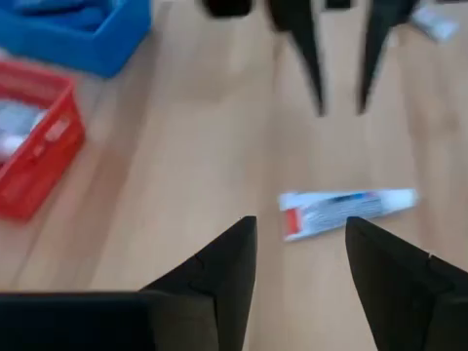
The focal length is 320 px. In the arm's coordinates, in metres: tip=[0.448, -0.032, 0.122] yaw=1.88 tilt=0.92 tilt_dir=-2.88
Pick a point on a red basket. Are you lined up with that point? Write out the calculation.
Red basket: at (4, 189)
Where the gripper would land, going straight down: (280, 306)
Error right in the image ≈ -0.177 m
Error up in the image ≈ 0.058 m
Image right, in the arm's axes = (cos(yaw), sin(yaw)) = (cos(1.88), sin(1.88)) = (-0.304, 0.953)
Image up, in the arm's axes = (-sin(yaw), cos(yaw)) = (-0.953, -0.304)
Move = error right * image right + error up * image up = -0.177 * (-0.304, 0.953) + 0.058 * (-0.953, -0.304) = (-0.001, -0.186) m
Goal = tip + move = (0.448, -0.032) + (-0.001, -0.186) = (0.447, -0.218) m
Length of the move = sqrt((-0.001)^2 + (-0.186)^2) = 0.186 m
Lined up (within 0.02 m)? 0.186 >= 0.02, so no
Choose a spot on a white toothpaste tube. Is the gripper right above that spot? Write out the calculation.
White toothpaste tube: at (316, 211)
Where the gripper would land, going straight down: (280, 306)
Error right in the image ≈ 0.027 m
Error up in the image ≈ 0.065 m
Image right, in the arm's axes = (cos(yaw), sin(yaw)) = (cos(1.88), sin(1.88)) = (-0.304, 0.953)
Image up, in the arm's axes = (-sin(yaw), cos(yaw)) = (-0.953, -0.304)
Move = error right * image right + error up * image up = 0.027 * (-0.304, 0.953) + 0.065 * (-0.953, -0.304) = (-0.070, 0.006) m
Goal = tip + move = (0.448, -0.032) + (-0.070, 0.006) = (0.378, -0.026) m
Length of the move = sqrt((-0.070)^2 + 0.006^2) = 0.070 m
Lined up (within 0.02 m)? 0.070 >= 0.02, so no
